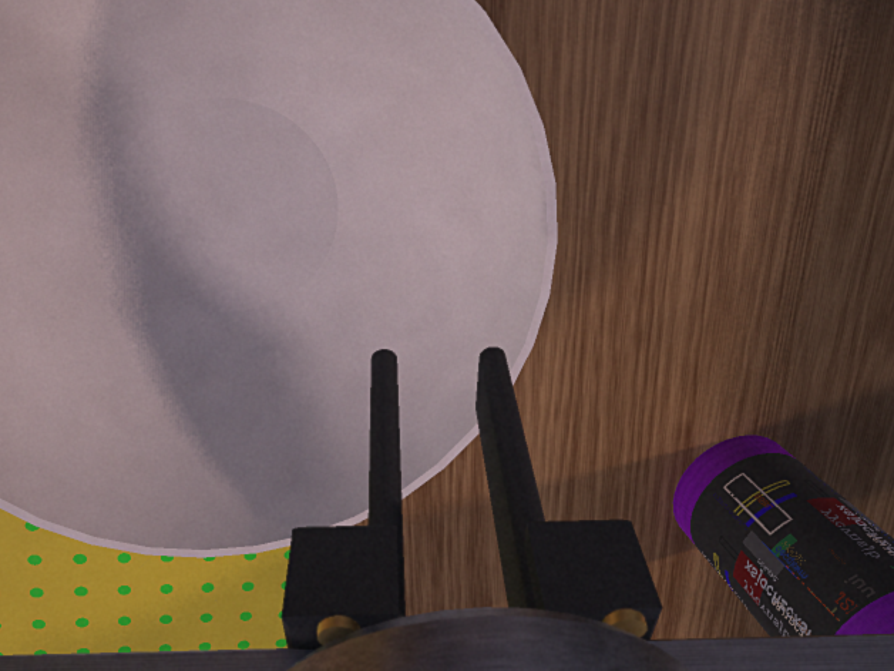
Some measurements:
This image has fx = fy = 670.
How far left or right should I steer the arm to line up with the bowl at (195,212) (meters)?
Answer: left by 0.078
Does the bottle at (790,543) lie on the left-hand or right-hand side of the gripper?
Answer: right
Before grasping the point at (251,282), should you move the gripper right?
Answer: no
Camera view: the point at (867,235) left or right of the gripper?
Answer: right
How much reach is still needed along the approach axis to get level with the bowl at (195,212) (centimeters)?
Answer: 10.1
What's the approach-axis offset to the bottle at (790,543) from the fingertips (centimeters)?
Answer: 5.1
